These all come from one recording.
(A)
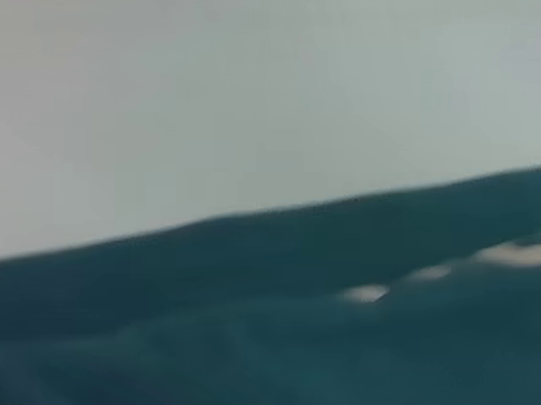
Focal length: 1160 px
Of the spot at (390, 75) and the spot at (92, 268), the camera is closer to the spot at (92, 268).
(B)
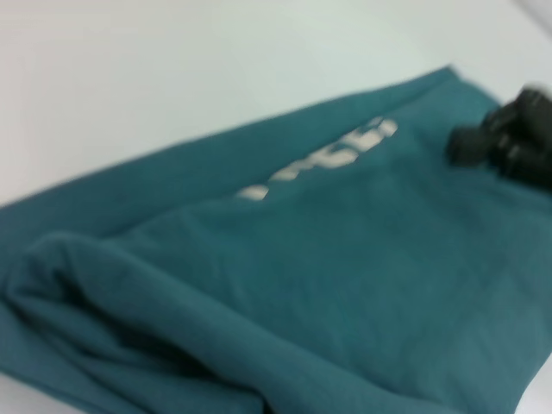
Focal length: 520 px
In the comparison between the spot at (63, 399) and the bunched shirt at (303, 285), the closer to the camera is the spot at (63, 399).
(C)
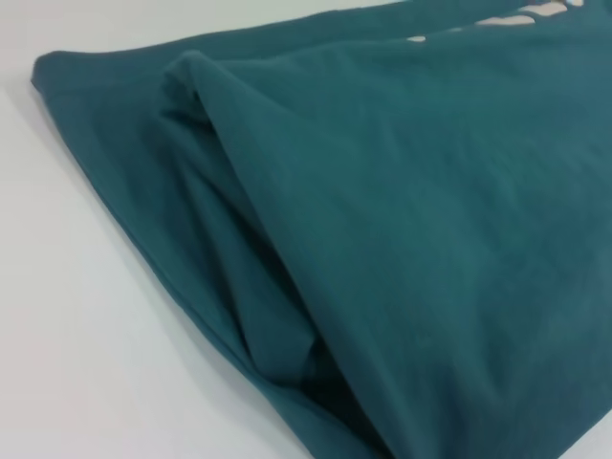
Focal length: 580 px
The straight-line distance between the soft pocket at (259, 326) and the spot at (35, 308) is 7.7 centimeters.
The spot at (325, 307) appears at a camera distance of 19.3 centimeters.
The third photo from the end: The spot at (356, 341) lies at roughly 33.2 centimeters from the camera.
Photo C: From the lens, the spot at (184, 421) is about 18.9 centimeters away.
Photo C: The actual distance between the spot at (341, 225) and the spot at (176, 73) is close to 9.7 centimeters.
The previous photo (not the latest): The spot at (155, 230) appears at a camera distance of 28.0 centimeters.
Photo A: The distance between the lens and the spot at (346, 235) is 40.6 centimeters.
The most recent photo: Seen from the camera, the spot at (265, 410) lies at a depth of 19.7 centimeters.
